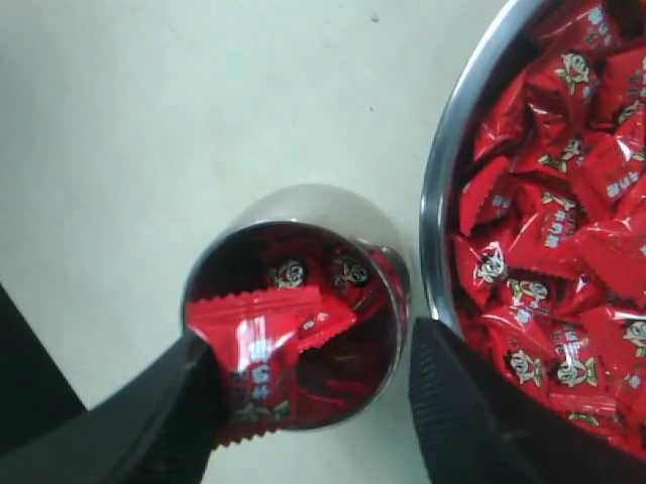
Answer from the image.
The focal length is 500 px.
From the wrist cam's viewpoint, getting the tool on the cup located at column 304, row 207 means going up.
In the left-right direction, the cup located at column 304, row 207 is displaced from the claw by 0.4 cm to the left.
The forward distance from the fingertips along the tool axis to the cup located at column 304, row 207 is 5.4 cm.
